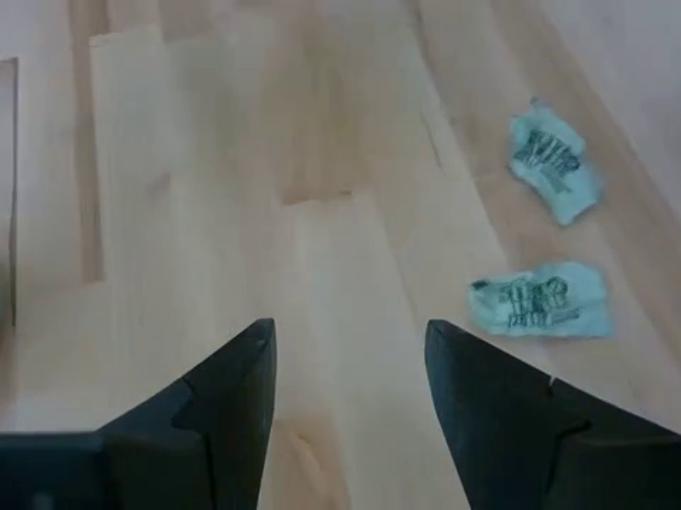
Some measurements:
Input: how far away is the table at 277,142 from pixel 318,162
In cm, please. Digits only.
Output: 2.4
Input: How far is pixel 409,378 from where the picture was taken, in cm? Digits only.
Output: 18.5
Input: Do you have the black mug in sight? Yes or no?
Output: No.
